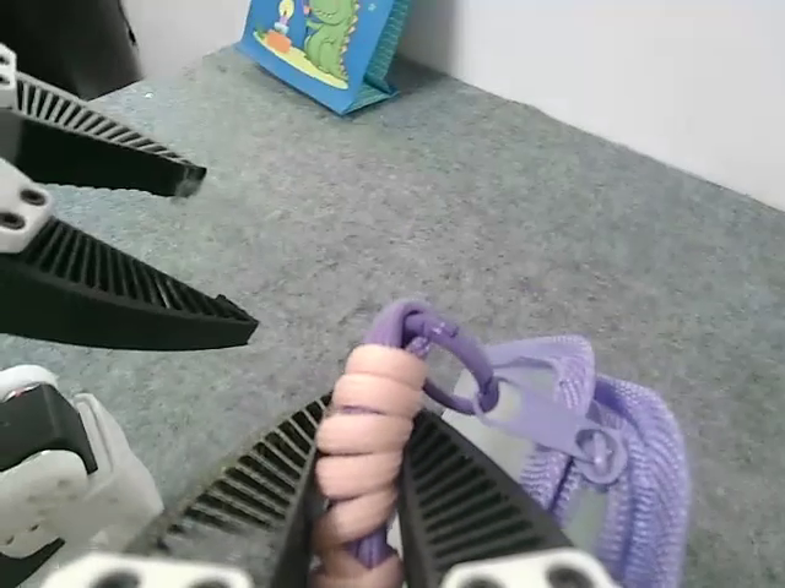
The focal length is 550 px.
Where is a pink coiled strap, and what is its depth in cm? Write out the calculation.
Location: (364, 434)
Endpoints: (318, 463), (399, 472)
Apparent size = sqrt((399 - 318)^2 + (472 - 463)^2) = 81 px
Real size ≈ 1.5 cm
Depth = focal length * real size / apparent size = 550 * 1.5 / 81 = 10.2 cm
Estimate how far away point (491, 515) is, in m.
0.087
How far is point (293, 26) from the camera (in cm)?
60.3
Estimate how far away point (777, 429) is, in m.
0.346
